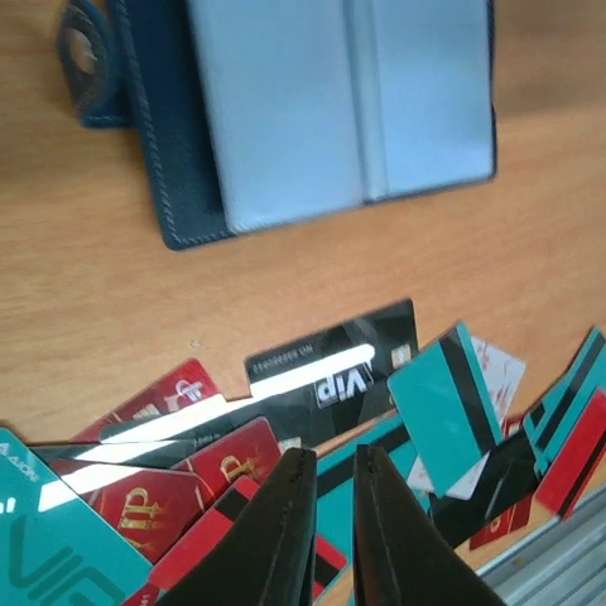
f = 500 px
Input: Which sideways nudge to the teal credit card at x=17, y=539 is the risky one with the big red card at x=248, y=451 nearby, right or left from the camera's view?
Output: right
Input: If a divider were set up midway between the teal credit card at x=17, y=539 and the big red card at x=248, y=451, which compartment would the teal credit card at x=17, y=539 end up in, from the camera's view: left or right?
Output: left
